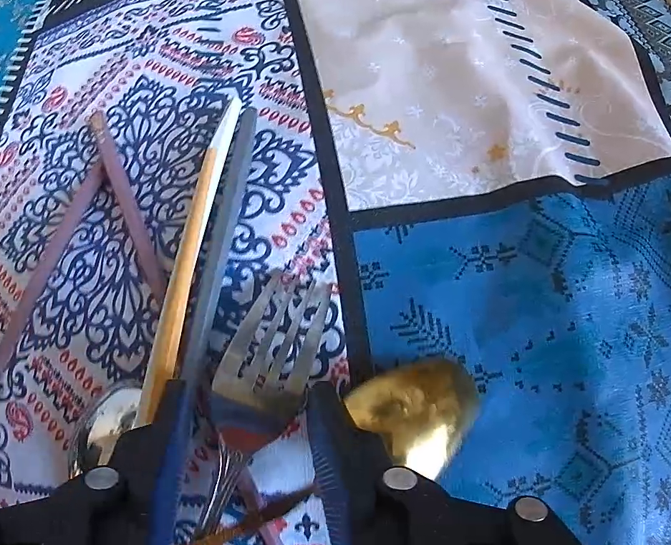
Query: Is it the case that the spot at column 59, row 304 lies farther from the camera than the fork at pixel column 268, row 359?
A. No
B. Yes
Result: B
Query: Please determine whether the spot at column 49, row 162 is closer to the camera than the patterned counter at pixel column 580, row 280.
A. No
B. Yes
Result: A
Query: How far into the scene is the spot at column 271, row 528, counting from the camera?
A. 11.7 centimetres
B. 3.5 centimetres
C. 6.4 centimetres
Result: A
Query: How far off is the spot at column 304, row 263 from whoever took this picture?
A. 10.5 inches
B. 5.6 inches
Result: B
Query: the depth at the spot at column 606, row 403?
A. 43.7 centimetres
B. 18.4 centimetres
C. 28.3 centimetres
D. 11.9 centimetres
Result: D
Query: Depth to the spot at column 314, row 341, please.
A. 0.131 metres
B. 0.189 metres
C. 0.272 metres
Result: A
